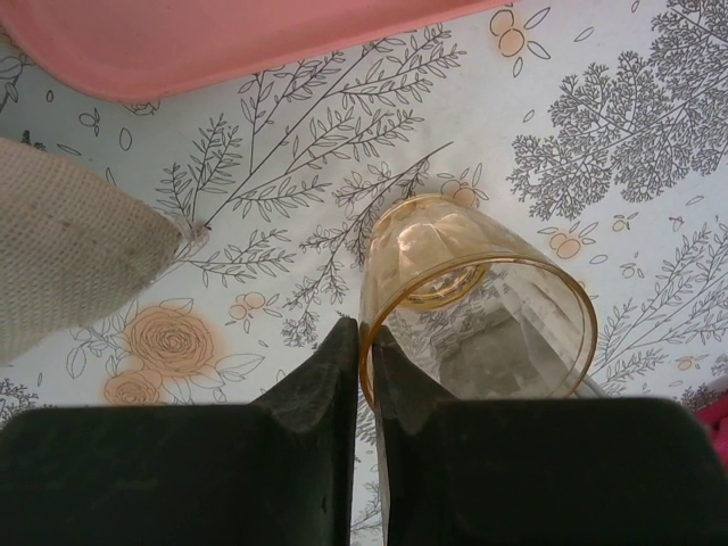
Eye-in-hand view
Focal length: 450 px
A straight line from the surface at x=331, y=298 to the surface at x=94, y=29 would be 0.136 m long.
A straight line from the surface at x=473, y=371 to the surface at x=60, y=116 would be 0.184 m long.
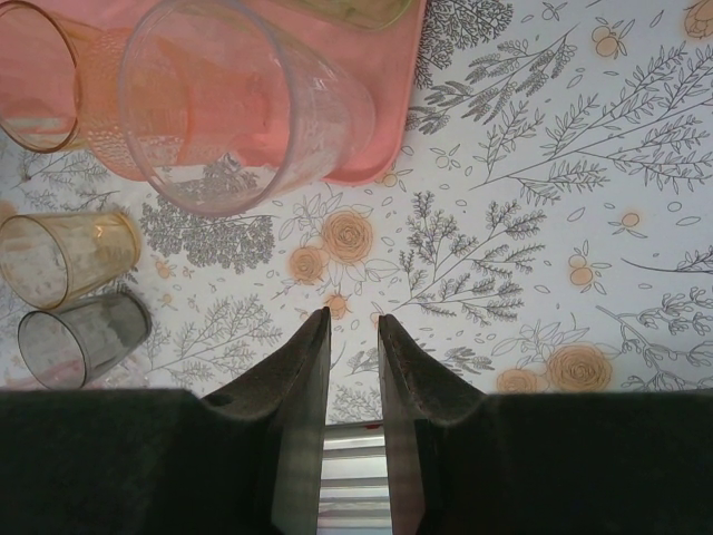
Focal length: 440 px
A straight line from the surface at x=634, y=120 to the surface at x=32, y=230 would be 0.405 m long.
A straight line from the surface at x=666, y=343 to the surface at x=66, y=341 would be 0.425 m long.
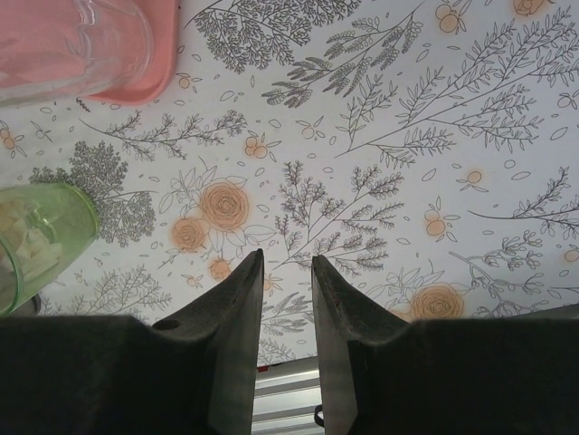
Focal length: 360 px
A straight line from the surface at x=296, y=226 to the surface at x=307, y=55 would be 0.119 m long.
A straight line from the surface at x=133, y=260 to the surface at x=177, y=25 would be 0.189 m long.
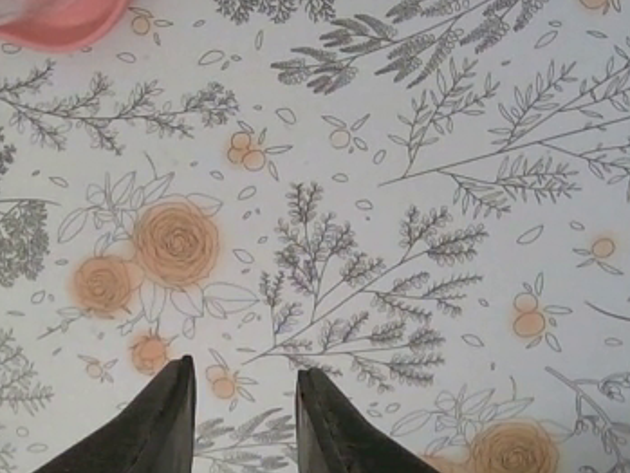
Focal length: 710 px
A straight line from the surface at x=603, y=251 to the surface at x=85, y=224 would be 0.222 m long.
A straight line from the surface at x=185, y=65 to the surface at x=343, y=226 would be 0.094 m long.
